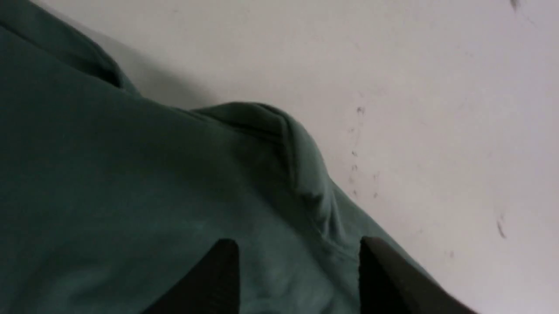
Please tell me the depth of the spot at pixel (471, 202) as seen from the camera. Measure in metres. 0.203 metres
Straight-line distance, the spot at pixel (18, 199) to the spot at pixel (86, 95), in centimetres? 5.1 centimetres
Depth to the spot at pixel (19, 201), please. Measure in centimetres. 16.3 centimetres
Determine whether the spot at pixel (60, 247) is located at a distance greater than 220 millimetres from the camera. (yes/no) no
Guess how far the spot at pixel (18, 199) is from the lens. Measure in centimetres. 16.3 centimetres
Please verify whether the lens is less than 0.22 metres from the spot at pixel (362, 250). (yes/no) yes
